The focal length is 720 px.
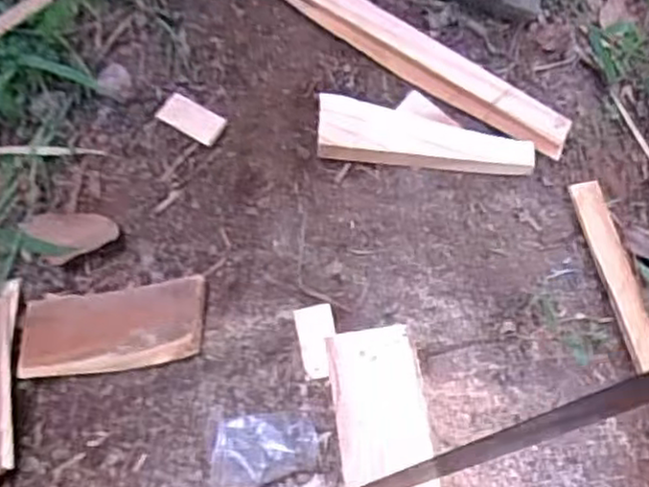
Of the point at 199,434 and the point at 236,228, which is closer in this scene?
the point at 199,434

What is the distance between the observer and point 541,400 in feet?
2.33

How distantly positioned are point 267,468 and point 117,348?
0.667 ft

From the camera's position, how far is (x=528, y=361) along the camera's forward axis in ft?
2.38

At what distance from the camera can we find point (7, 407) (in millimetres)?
752

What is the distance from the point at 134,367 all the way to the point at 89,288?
112 millimetres

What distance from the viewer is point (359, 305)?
738 mm

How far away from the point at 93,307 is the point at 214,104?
25.7 centimetres

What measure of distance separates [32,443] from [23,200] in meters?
0.27

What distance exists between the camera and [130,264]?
808 millimetres

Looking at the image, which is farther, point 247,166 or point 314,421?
point 247,166

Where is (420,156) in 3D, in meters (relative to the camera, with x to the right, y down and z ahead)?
(0.110, -0.097, 0.799)

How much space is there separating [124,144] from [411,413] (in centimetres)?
50.5

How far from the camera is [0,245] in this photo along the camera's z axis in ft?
2.86

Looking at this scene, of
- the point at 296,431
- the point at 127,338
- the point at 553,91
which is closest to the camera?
the point at 296,431

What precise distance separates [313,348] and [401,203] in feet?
0.63

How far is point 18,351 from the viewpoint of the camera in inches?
32.15

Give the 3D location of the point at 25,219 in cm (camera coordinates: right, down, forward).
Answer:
(-31.7, -2.7, 86.4)

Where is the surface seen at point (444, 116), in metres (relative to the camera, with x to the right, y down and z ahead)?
(0.140, -0.147, 0.817)

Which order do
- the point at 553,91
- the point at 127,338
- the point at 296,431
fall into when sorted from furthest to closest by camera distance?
the point at 553,91
the point at 127,338
the point at 296,431

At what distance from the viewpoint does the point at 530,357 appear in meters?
0.73

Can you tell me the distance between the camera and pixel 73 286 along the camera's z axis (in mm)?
817

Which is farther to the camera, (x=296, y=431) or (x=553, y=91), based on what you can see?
(x=553, y=91)
